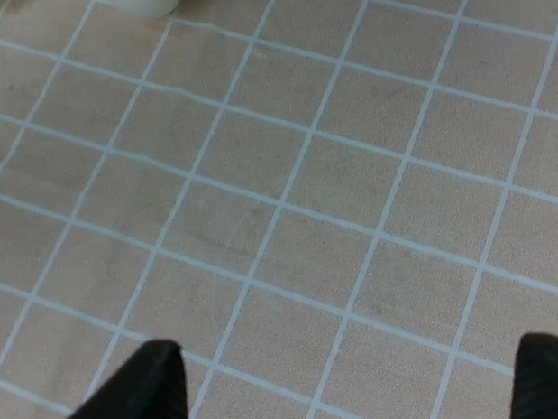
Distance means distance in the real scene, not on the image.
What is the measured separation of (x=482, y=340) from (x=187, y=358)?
12.8 centimetres

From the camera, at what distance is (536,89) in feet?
1.216

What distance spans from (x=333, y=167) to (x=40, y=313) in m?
0.151

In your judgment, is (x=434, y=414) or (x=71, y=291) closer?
(x=434, y=414)

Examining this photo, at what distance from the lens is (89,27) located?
1.420 feet

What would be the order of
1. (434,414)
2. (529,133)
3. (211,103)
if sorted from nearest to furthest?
(434,414)
(529,133)
(211,103)

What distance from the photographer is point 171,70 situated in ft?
1.359

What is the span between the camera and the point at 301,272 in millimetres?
365

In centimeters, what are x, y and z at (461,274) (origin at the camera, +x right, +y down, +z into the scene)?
(7.9, 2.8, 35.0)

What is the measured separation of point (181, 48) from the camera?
0.417 meters

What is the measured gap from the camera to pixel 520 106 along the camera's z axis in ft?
1.212

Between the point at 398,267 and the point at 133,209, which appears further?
the point at 133,209

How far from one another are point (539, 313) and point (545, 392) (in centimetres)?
25.1

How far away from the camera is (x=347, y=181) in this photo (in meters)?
0.375

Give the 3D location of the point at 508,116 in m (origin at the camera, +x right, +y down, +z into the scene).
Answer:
(0.105, -0.042, 0.369)

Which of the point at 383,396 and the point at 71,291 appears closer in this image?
the point at 383,396

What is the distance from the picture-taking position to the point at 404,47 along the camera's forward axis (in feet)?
1.286

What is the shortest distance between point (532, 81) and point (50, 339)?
250 mm

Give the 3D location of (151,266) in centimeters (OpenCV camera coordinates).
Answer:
(-5.8, 2.6, 38.1)

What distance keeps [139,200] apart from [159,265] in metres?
0.035

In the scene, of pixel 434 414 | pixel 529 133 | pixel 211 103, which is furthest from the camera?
pixel 211 103

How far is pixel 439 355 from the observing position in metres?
0.341

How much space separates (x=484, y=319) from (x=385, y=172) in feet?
0.260
